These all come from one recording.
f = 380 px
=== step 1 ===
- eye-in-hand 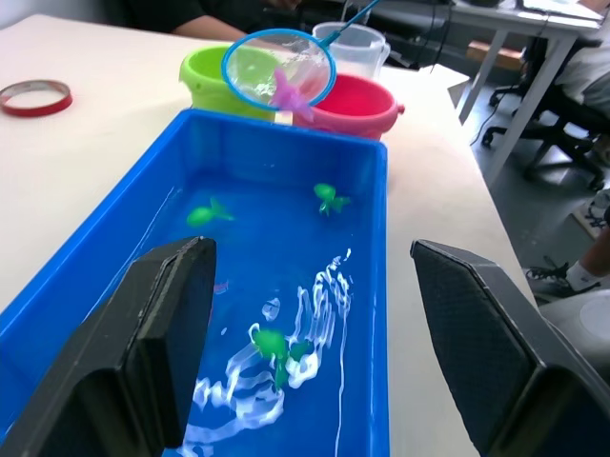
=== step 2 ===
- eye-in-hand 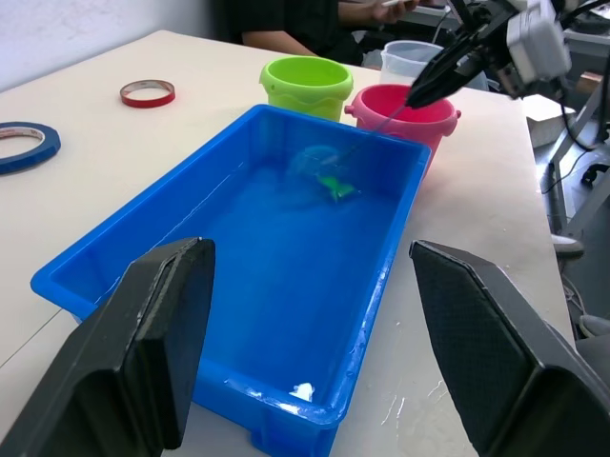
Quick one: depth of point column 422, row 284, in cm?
About 9.4 centimetres.
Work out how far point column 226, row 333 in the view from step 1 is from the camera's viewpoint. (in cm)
About 24.2 centimetres.
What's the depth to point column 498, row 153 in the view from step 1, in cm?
About 129.9 centimetres.
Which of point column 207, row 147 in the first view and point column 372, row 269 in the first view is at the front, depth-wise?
Point column 372, row 269 in the first view.
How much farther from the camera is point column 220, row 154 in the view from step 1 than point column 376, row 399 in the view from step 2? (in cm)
10.6 centimetres.
